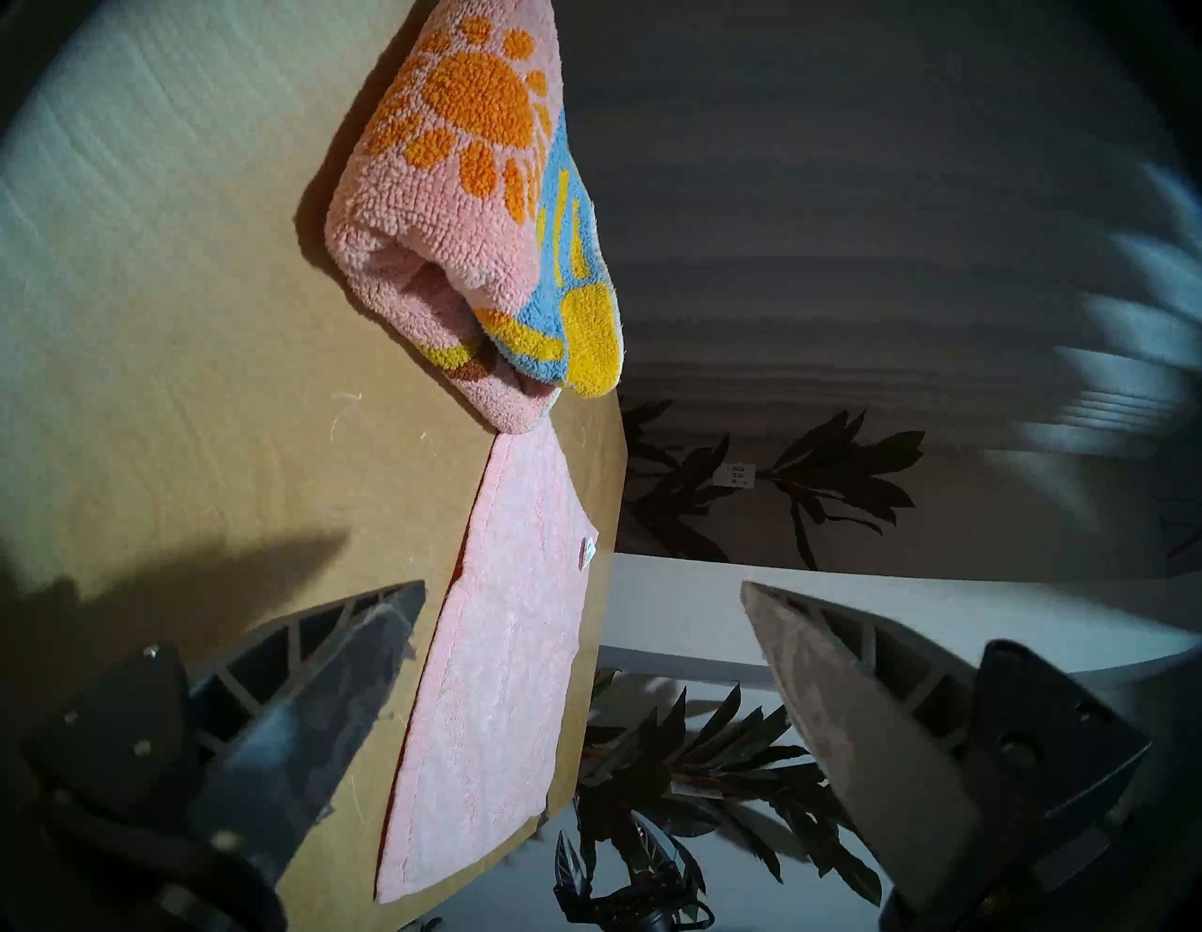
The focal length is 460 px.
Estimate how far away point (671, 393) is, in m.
1.492
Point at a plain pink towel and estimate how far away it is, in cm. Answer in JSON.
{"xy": [501, 664], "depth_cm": 32.1}
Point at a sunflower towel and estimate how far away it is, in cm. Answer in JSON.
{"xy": [481, 215], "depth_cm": 14.0}
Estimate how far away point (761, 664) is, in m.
0.870
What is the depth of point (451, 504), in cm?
25.4
